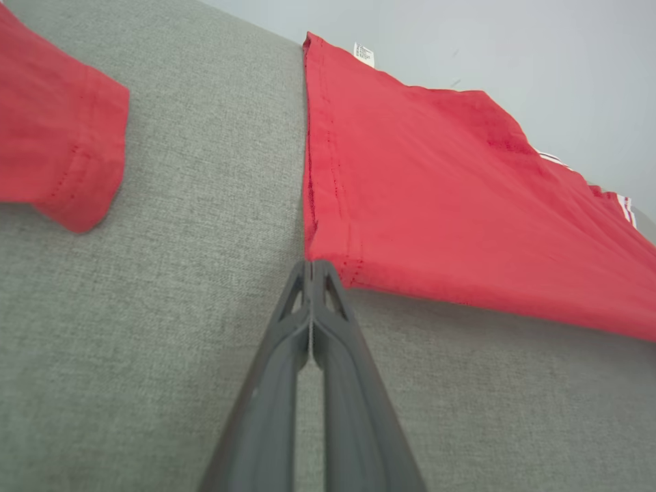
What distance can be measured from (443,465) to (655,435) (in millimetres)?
170

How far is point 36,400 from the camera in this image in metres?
0.087

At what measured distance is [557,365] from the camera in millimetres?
187

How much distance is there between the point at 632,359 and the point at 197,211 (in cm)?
28.6

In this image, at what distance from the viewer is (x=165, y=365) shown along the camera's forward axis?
10.5 cm

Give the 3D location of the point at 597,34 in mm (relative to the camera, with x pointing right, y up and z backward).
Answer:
(417, 327, -507)

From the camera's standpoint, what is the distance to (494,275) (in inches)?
6.99

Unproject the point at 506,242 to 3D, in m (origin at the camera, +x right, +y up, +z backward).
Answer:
(0.108, 0.002, -0.208)

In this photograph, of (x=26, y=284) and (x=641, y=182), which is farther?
(x=641, y=182)

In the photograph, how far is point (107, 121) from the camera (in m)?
0.127

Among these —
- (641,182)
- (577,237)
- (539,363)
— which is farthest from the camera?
(641,182)

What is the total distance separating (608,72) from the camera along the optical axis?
555 millimetres

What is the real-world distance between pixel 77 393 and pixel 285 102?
190mm

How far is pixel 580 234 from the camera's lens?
0.268m

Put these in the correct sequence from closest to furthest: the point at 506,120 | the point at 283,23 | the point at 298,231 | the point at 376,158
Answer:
the point at 298,231, the point at 376,158, the point at 506,120, the point at 283,23

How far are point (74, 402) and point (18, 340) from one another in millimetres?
25

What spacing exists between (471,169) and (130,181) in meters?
0.233

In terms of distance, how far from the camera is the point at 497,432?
5.86 inches

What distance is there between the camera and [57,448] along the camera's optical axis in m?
0.085

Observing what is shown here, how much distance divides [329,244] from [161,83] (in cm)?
13.5

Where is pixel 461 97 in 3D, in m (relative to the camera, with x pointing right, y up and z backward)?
(0.139, 0.155, -0.348)

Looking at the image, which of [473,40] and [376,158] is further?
[473,40]
